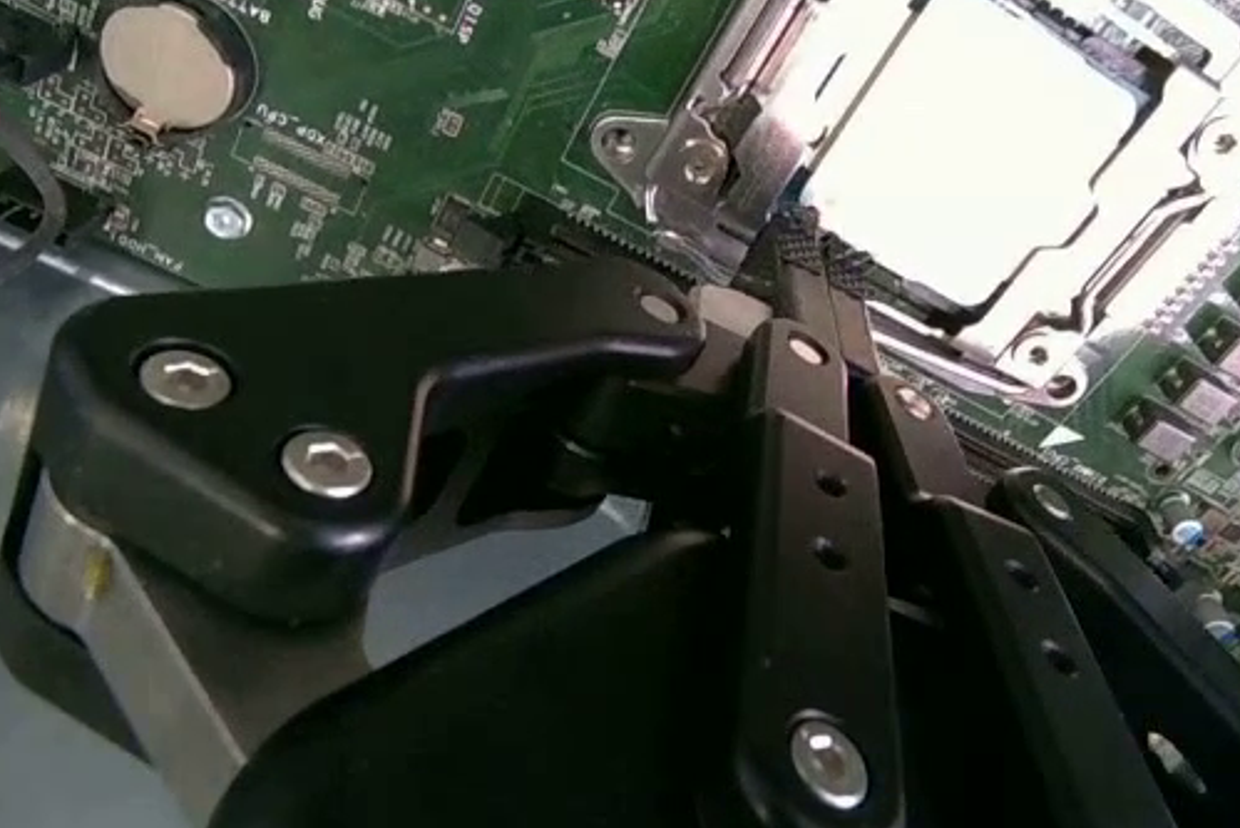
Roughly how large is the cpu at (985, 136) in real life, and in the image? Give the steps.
Actual span: about 4.3 cm
Edges: (895, 269), (1053, 37)
Apparent span = sqrt((1053 - 895)^2 + (269 - 37)^2) = 281 px
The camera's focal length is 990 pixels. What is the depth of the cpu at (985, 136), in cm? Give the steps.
Depth = focal length * actual span / apparent span = 990 * 4.3 / 281 = 15.1 cm
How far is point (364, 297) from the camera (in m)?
0.090
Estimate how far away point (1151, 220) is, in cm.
16.3
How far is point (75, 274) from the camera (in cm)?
16.6
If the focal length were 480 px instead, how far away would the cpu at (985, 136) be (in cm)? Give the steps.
Depth = focal length * actual span / apparent span = 480 * 4.3 / 281 = 7.3 cm
